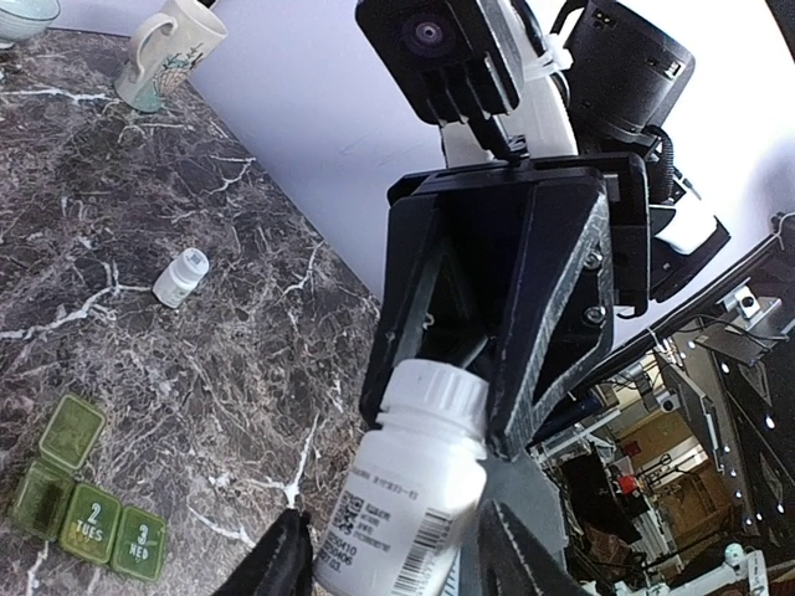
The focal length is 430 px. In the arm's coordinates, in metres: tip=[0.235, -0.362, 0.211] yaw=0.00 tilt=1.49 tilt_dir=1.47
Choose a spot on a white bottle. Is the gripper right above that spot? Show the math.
White bottle: at (404, 512)
Where the gripper would land: (397, 525)
Gap right in the image ≈ -0.009 m
Gap up in the image ≈ -0.004 m
Image right, in the arm's axes = (cos(yaw), sin(yaw)) = (cos(0.00), sin(0.00)) = (1.000, 0.000)
Image up, in the arm's axes = (-sin(yaw), cos(yaw)) = (0.000, 1.000)
Move = gap right · image right + gap up · image up = -0.009 · (1.000, 0.000) + (-0.004) · (0.000, 1.000) = (-0.009, -0.004) m
Target = tip + move = (0.235, -0.362) + (-0.009, -0.004) = (0.226, -0.366) m
Length of the move = √((-0.009)² + (-0.004)²) = 0.010 m
Lined up (within 0.02 m)? 0.010 < 0.02, so yes
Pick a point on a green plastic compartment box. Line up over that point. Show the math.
Green plastic compartment box: at (72, 431)
Where the gripper would land: (397, 525)
Gap right in the image ≈ -0.069 m
Gap up in the image ≈ 0.063 m
Image right, in the arm's axes = (cos(yaw), sin(yaw)) = (cos(0.00), sin(0.00)) = (1.000, 0.000)
Image up, in the arm's axes = (-sin(yaw), cos(yaw)) = (0.000, 1.000)
Move = gap right · image right + gap up · image up = -0.069 · (1.000, 0.000) + 0.063 · (0.000, 1.000) = (-0.069, 0.063) m
Target = tip + move = (0.235, -0.362) + (-0.069, 0.063) = (0.166, -0.299) m
Length of the move = √((-0.069)² + 0.063²) = 0.093 m
Lined up to begin with (within 0.02 m)? 0.093 ≥ 0.02, so no
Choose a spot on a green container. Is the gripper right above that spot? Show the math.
Green container: at (95, 509)
Where the gripper would land: (397, 525)
Gap right in the image ≈ -0.037 m
Gap up in the image ≈ 0.037 m
Image right, in the arm's axes = (cos(yaw), sin(yaw)) = (cos(0.00), sin(0.00)) = (1.000, 0.000)
Image up, in the arm's axes = (-sin(yaw), cos(yaw)) = (0.000, 1.000)
Move = gap right · image right + gap up · image up = -0.037 · (1.000, 0.000) + 0.037 · (0.000, 1.000) = (-0.037, 0.037) m
Target = tip + move = (0.235, -0.362) + (-0.037, 0.037) = (0.198, -0.325) m
Length of the move = √((-0.037)² + 0.037²) = 0.052 m
Lined up (within 0.02 m)? 0.052 ≥ 0.02, so no
